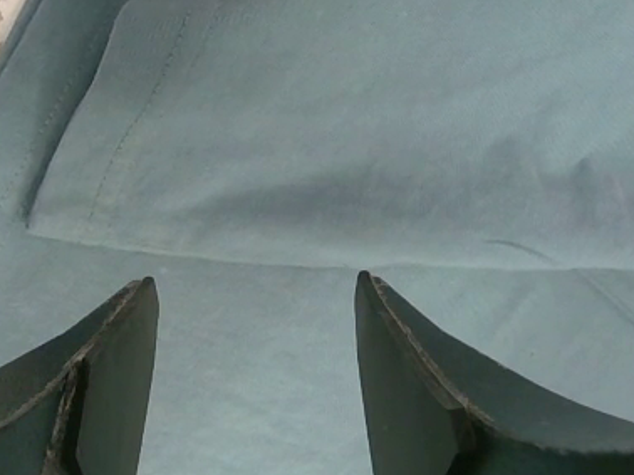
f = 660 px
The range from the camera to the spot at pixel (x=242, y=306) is 0.23 metres.
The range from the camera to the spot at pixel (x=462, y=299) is 0.28 metres.
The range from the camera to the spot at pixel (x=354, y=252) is 0.23 metres.
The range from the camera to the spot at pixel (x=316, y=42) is 0.19 metres.
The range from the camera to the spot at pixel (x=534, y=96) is 0.26 metres.
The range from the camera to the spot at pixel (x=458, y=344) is 0.11 metres.
